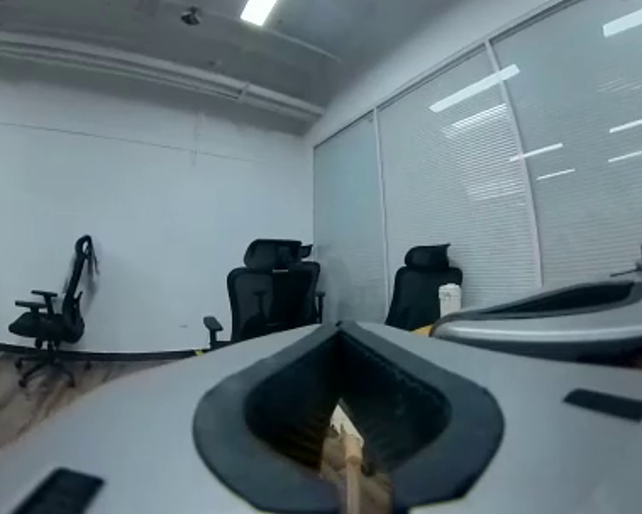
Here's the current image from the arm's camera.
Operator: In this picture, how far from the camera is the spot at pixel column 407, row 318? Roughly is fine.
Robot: 155 cm
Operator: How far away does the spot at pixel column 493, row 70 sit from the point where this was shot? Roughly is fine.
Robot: 109 cm
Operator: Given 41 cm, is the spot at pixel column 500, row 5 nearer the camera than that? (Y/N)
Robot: N
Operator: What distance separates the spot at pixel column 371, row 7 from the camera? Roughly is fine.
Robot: 183 cm
